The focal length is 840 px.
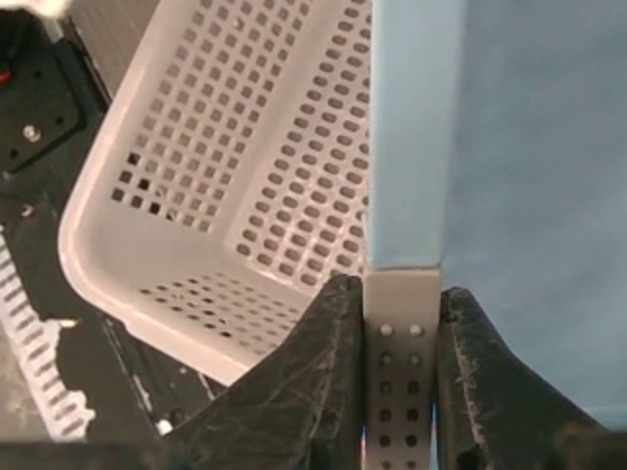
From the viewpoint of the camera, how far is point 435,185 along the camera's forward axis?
11.0 centimetres

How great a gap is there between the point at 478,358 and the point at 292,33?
0.44 meters

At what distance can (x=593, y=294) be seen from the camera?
0.22m

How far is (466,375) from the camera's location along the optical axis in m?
0.10

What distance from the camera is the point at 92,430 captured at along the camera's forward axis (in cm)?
54.8

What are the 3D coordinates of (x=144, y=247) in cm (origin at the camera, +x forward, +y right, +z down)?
(47.7, -9.1, 0.6)

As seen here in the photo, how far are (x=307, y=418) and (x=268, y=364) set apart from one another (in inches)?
0.75

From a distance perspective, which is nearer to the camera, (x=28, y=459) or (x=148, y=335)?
(x=28, y=459)

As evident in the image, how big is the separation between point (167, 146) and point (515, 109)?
32.7 cm

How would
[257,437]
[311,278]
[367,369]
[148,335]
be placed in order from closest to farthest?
[257,437] < [367,369] < [148,335] < [311,278]

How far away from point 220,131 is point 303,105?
6.0 centimetres

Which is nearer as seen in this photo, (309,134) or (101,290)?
(101,290)

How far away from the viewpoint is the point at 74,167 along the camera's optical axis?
0.58 m

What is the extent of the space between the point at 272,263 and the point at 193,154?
0.274ft

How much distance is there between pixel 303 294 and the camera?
0.51 metres

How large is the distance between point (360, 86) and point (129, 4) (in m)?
0.18

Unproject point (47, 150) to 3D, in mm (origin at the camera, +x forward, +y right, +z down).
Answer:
(590, -177, -58)

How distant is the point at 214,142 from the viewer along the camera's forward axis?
500 mm

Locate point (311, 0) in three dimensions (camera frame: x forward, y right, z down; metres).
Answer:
(0.524, 0.000, -0.146)

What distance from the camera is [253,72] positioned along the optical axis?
0.51 meters

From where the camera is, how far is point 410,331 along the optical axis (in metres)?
0.12

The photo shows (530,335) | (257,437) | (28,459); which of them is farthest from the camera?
(530,335)

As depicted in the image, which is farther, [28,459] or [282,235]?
[282,235]
